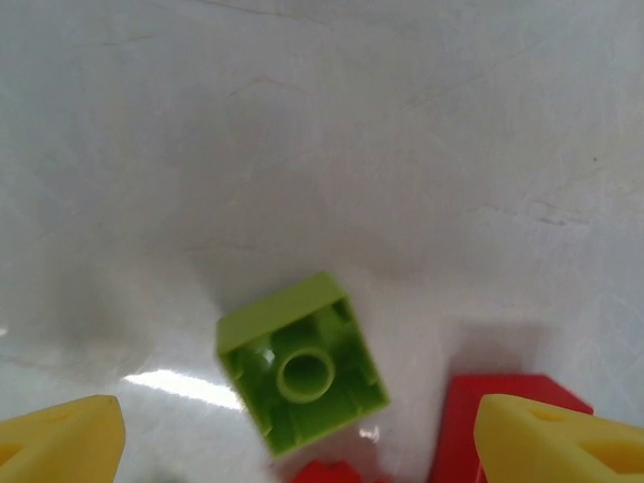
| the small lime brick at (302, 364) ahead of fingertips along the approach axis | 0.013m |
